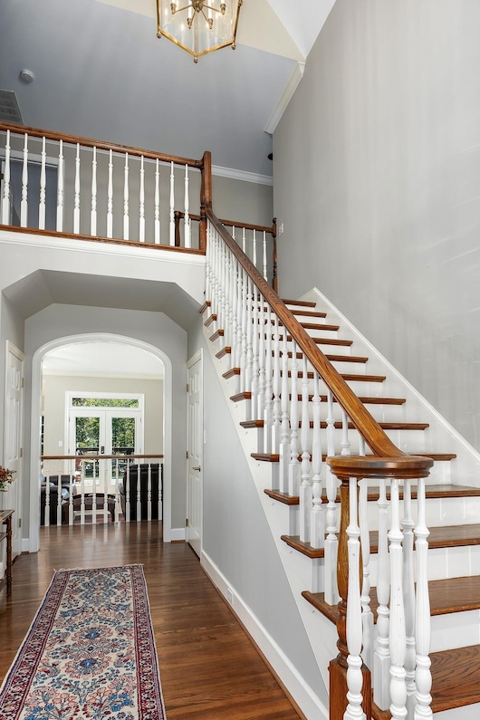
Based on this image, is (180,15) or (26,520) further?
(26,520)

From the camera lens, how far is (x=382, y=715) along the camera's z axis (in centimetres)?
152

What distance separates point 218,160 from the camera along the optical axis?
22.3 feet

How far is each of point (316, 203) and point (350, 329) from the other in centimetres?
148

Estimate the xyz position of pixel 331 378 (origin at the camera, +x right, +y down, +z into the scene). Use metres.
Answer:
(0.37, 0.07, 2.01)

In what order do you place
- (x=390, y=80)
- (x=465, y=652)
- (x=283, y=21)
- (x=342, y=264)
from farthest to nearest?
(x=283, y=21) > (x=342, y=264) > (x=390, y=80) > (x=465, y=652)

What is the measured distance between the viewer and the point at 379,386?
361cm

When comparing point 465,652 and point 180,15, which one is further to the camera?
point 180,15

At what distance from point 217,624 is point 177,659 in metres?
0.52

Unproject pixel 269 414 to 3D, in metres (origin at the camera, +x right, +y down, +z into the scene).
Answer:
(0.17, 0.31, 2.77)

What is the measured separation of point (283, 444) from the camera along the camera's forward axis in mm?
2533

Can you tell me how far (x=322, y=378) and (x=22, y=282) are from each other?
3101 mm

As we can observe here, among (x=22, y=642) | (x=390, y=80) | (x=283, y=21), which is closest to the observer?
(x=22, y=642)

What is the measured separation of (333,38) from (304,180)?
50.6 inches

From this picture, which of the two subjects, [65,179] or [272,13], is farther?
[65,179]

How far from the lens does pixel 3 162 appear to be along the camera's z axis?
19.4 ft

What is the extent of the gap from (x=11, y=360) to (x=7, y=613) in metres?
2.11

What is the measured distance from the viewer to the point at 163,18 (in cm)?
319

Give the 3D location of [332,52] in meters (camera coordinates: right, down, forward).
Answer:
(0.88, -2.92, 4.60)

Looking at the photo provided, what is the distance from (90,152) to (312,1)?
330cm

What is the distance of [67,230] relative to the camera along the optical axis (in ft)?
20.8

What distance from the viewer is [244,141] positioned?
641 centimetres

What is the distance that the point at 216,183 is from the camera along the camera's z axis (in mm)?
6928
